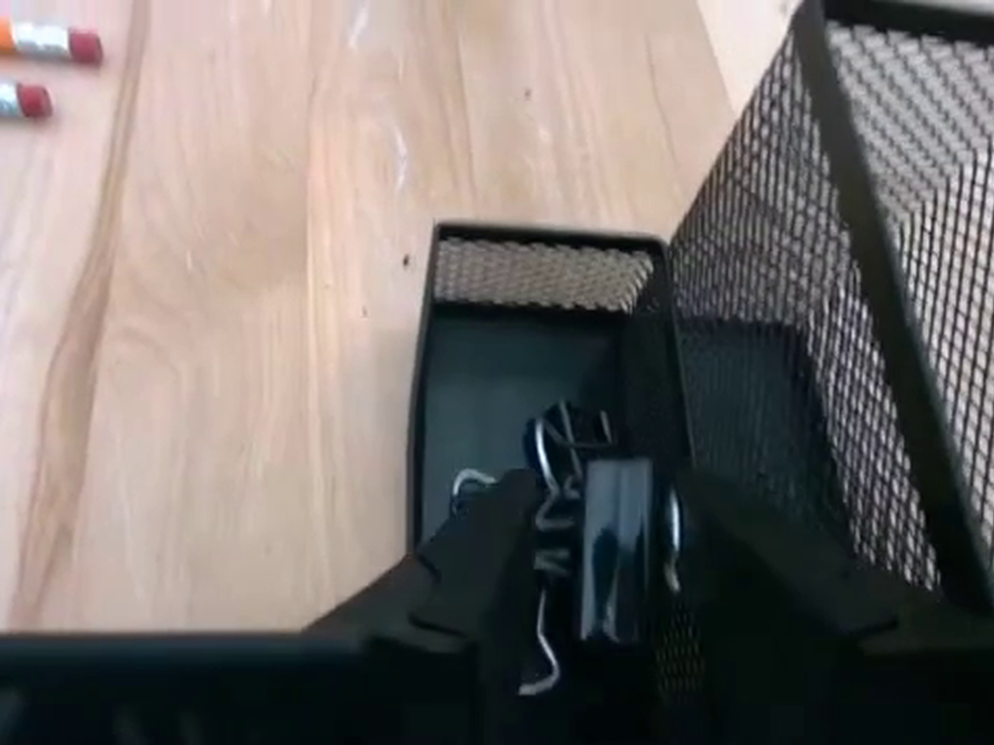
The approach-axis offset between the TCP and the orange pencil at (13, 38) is 10.9 cm.
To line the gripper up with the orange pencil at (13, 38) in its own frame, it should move 15.5 cm left and 7.9 cm up.
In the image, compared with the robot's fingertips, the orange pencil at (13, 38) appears higher.
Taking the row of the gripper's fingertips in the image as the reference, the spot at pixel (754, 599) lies below it.
